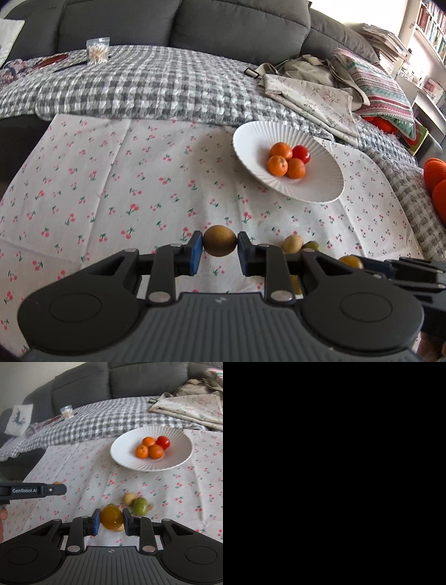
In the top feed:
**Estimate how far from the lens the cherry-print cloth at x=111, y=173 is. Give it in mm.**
285 mm

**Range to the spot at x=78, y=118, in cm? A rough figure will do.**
34 cm

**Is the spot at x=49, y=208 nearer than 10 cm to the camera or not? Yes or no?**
no

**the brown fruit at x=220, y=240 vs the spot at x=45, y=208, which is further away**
the spot at x=45, y=208

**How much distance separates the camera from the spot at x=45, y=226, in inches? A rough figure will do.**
8 in

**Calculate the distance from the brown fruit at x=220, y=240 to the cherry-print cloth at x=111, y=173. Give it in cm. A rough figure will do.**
23 cm

